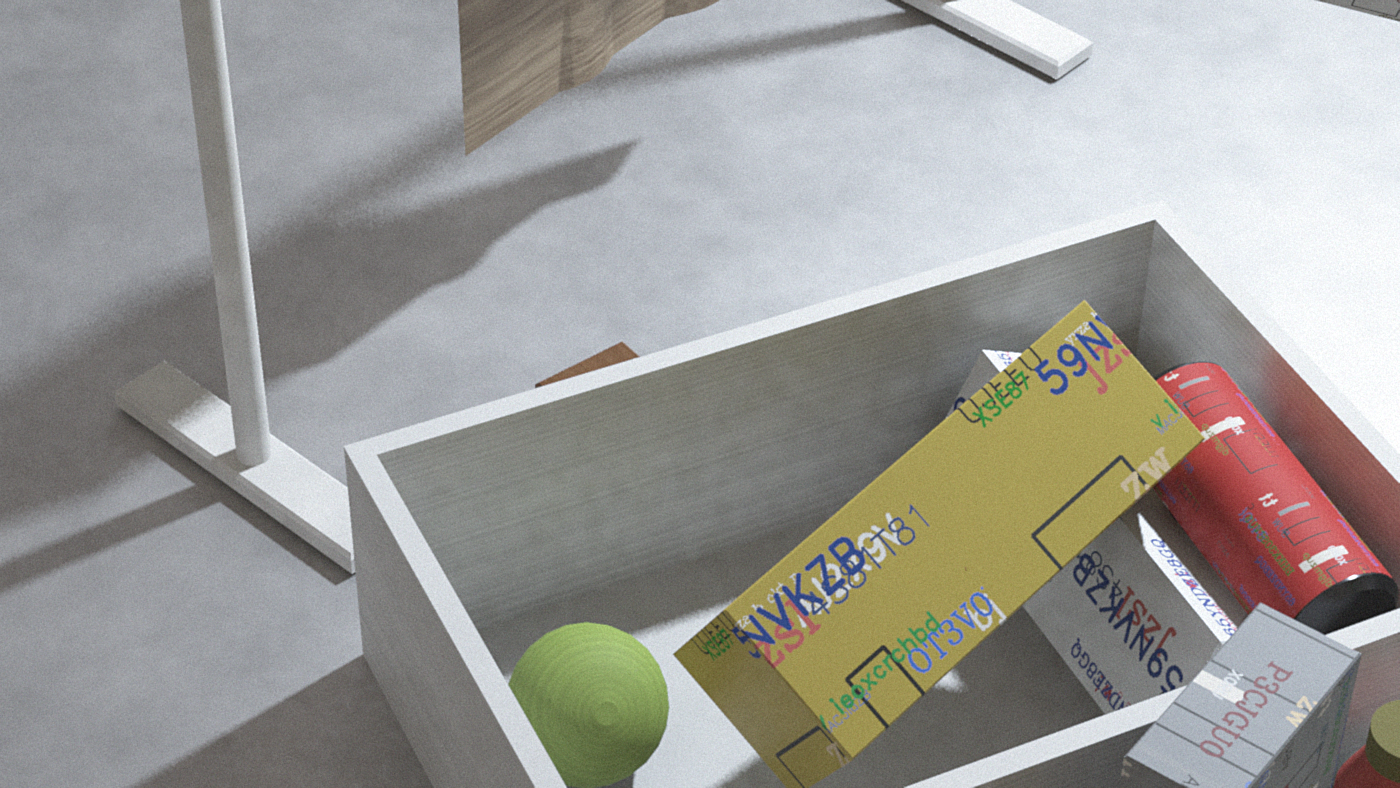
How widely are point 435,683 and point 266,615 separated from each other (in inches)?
6.04

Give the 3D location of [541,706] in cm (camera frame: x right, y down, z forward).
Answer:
(-6.2, 12.2, 119.2)

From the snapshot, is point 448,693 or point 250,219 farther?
point 250,219

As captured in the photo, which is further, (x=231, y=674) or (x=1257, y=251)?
(x=1257, y=251)

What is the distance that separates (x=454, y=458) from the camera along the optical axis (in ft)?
4.018

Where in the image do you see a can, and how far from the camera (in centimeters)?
(1265,512), 119.1 centimeters

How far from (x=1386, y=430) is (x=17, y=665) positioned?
2.041 feet

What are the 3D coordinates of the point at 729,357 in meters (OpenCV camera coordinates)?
(0.012, -0.015, 1.258)

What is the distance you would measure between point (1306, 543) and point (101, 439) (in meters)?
0.549

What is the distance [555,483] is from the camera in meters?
1.260

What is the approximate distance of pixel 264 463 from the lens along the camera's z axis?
4.453 feet

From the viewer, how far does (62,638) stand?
4.242 ft

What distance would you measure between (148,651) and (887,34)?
56.5 centimetres

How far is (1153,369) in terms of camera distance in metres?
1.362

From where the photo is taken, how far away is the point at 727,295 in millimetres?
1466

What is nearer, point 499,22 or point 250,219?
point 499,22

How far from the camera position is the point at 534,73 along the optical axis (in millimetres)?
1407

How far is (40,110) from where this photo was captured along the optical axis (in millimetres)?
1571
